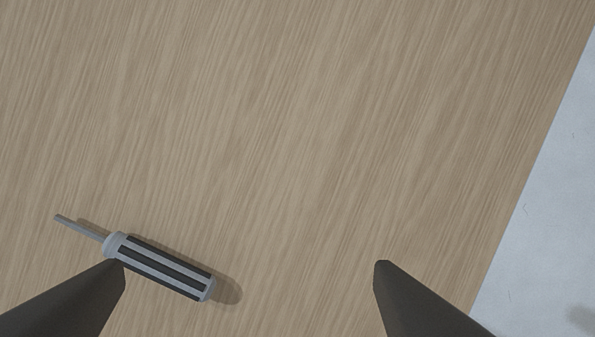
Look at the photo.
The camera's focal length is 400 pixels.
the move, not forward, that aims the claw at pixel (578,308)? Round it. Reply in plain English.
Move 20 centimetres to the right and 10 centimetres down to align with pixel (578,308).
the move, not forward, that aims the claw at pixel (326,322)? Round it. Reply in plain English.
Move 4 centimetres to the right and 11 centimetres down to align with pixel (326,322).
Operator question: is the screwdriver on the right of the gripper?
No.
